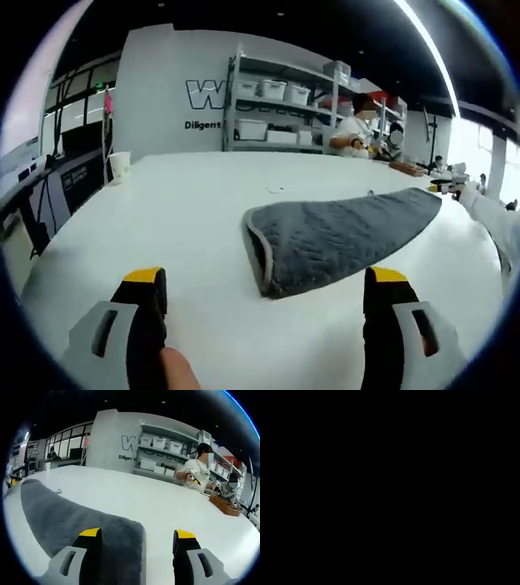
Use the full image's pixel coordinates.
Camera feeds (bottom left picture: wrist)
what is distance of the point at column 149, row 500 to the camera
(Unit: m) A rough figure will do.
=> 0.37 m
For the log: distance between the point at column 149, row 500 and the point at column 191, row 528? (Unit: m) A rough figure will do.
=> 0.21 m
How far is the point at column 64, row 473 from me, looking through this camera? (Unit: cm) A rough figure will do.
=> 53 cm
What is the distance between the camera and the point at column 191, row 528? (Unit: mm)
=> 209 mm
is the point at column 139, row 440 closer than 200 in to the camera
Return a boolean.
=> True
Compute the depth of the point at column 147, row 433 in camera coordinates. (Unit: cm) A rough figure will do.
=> 204 cm
